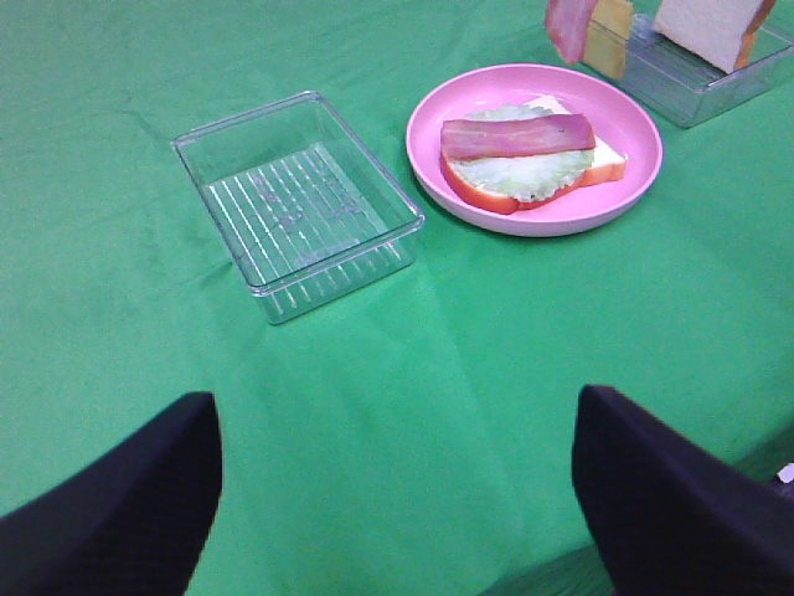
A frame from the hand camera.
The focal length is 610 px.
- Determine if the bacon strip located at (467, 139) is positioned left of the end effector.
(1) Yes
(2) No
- (2) No
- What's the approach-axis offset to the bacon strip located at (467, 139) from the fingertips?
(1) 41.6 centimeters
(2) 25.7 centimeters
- (1) 41.6 centimeters
